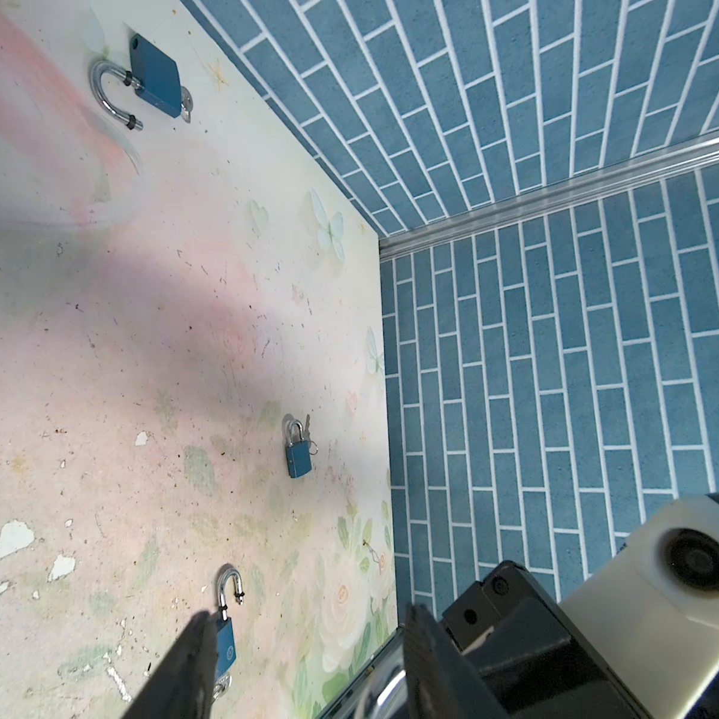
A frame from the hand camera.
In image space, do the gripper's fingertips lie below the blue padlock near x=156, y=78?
Yes.
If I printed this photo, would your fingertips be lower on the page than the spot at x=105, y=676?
No.
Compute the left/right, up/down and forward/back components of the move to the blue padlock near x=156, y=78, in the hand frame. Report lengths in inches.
Left: 4.9 inches, then up: 6.2 inches, then forward: 14.1 inches.
